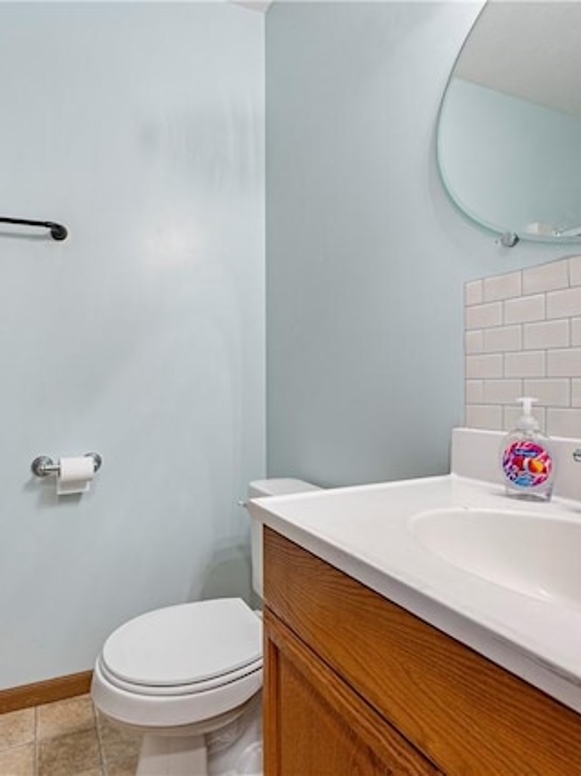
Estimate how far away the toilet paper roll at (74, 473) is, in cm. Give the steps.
Edges: (57, 475), (95, 475)
Actual size ≈ 11.9 cm
Apparent size = 95 - 57 = 38 px
Focal length ≈ 460 px
Distance = focal length × actual size / apparent size = 460 × 11.9 / 38 = 144.1 cm
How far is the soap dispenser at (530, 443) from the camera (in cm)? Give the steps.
Edges: (527, 397), (527, 500)
Actual size ≈ 17.1 cm
Apparent size = 500 - 397 = 103 px
Distance = focal length × actual size / apparent size = 460 × 17.1 / 103 = 76.4 cm
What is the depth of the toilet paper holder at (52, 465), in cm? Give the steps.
Edges: (30, 467), (102, 463)
Actual size ≈ 22.6 cm
Apparent size = √((102 - 30)² + (467 - 463)²) = 72 px
Distance = focal length × actual size / apparent size = 460 × 22.6 / 72 = 144.4 cm
